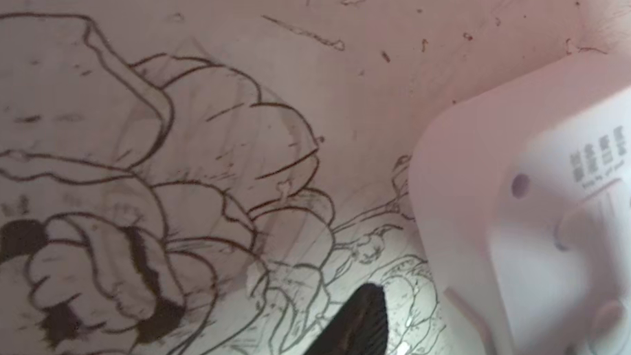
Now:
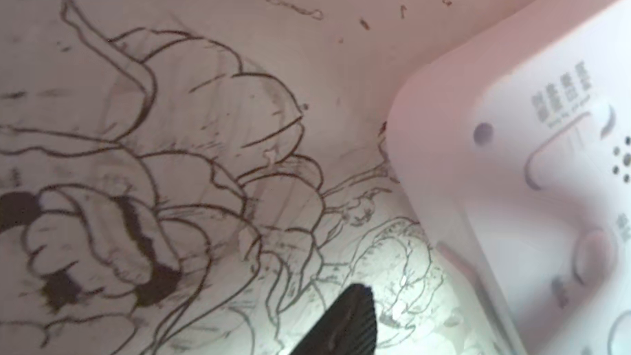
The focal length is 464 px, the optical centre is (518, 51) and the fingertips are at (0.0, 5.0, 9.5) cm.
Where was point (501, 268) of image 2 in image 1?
[517, 326]
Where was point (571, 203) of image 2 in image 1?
[594, 269]
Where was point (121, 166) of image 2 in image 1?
[132, 196]
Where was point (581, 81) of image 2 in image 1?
[617, 145]
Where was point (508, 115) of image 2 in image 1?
[546, 171]
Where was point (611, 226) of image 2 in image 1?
[629, 299]
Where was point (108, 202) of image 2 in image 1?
[116, 232]
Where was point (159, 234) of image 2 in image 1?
[165, 267]
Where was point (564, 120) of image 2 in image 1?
[598, 182]
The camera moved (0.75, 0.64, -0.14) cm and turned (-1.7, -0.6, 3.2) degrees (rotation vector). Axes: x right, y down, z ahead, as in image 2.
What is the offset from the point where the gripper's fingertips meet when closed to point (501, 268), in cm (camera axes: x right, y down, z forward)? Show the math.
Match in image 1: (517, 326)
Lens distortion: small
Corrected for the turn = (517, 326) rotated by (1.7, 0.6, -3.2) degrees = (537, 307)
Shift in y = 307 - 268 = 39 px
Pixels from centre = 307 - 51 = 256 px
Depth = (focal length * move down - pixels from centre * move ahead) / shift = (464 * 0.64 - 256 * (-0.14)) / 39 = (296.96 - (-35.84)) / 39 = 332.8 / 39 = 8.5 cm
Right of the camera: about -0.3 cm
Down from the camera: about 3.8 cm
From the fingertips = (right, down, depth) - fingertips = (-0.3, 3.8, 8.5) - (0.0, 5.0, 9.5) = (-0.3, -1.2, -1.0) cm
If I closed now, would that point be between the fingertips? maybe
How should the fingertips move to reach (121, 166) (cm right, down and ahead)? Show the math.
Match in image 1: (132, 196)
Lens distortion: small
Corrected for the turn = (132, 196) rotated by (1.7, 0.6, -3.2) degrees = (152, 201)
Shift in y = 201 - 166 = 35 px
Pixels from centre = 201 - 51 = 150 px
Depth = (focal length * move down - pixels from centre * move ahead) / shift = (464 * 0.64 - 150 * (-0.14)) / 35 = (296.96 - (-21)) / 35 = 317.96 / 35 = 9.1 cm
Right of the camera: about -7.8 cm
Down from the camera: about 2.1 cm
From the fingertips = (right, down, depth) - fingertips = (-7.8, 2.1, 9.1) - (0.0, 5.0, 9.5) = (-7.8, -2.9, -0.4) cm
If I closed now, would that point be between the fingertips? no
